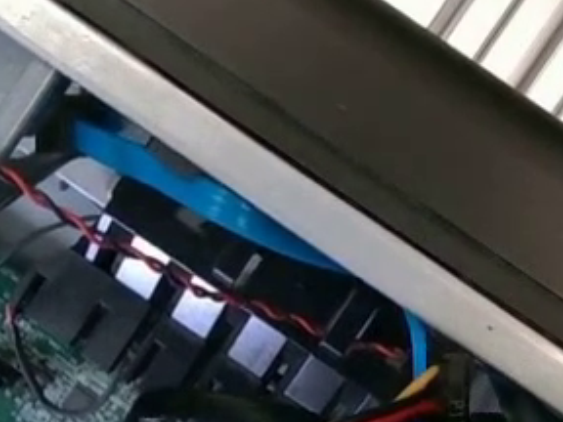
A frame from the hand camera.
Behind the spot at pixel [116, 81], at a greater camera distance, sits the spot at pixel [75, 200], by nine centimetres.
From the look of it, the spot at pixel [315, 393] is twenty-three centimetres from the camera.
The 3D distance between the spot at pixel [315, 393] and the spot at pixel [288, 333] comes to two centimetres.
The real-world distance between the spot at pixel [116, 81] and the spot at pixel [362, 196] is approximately five centimetres.
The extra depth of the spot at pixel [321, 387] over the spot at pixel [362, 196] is eight centimetres.
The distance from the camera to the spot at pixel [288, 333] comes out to twenty-two centimetres.
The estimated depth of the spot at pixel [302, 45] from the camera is fifteen centimetres.
